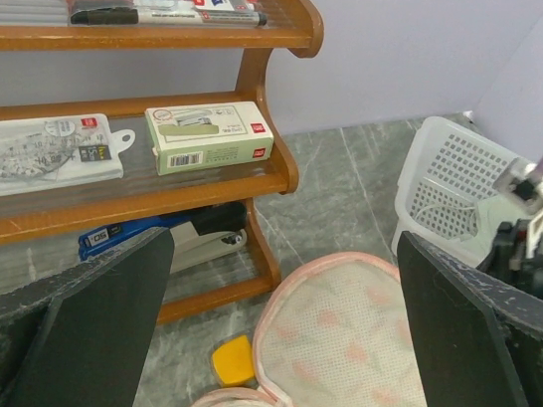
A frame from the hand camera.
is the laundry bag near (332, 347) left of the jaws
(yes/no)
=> no
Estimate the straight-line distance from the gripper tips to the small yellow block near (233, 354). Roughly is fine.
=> roughly 13 inches
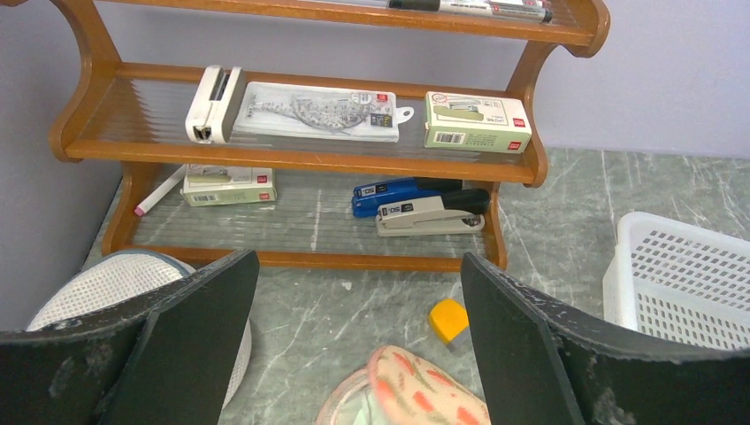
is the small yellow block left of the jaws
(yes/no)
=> no
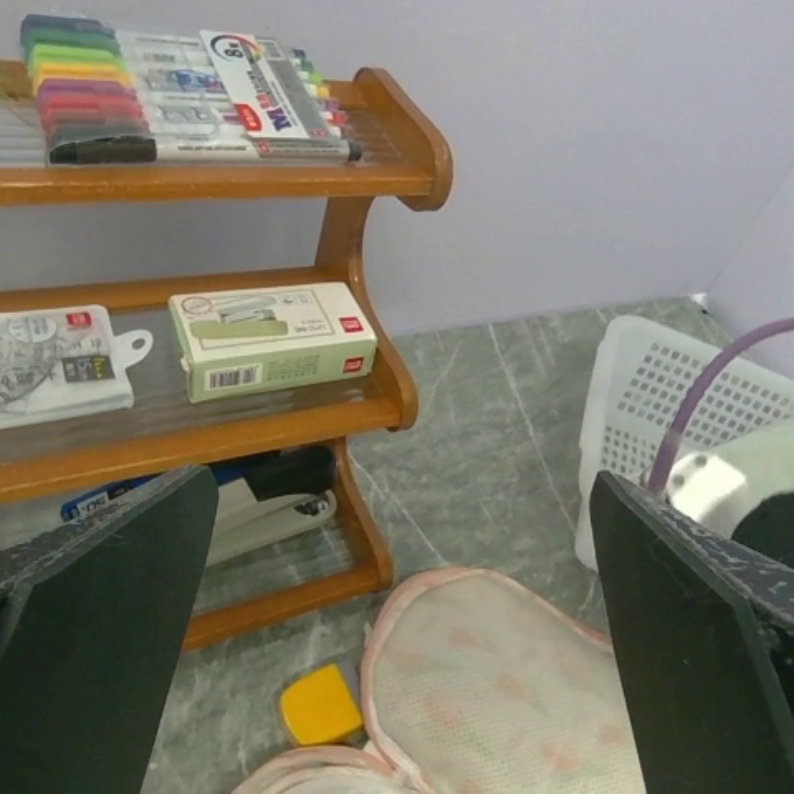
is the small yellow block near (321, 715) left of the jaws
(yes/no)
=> yes
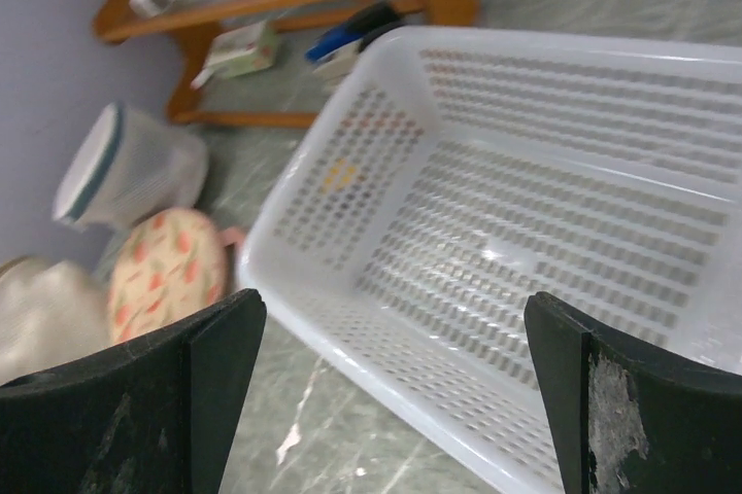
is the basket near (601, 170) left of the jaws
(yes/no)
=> no
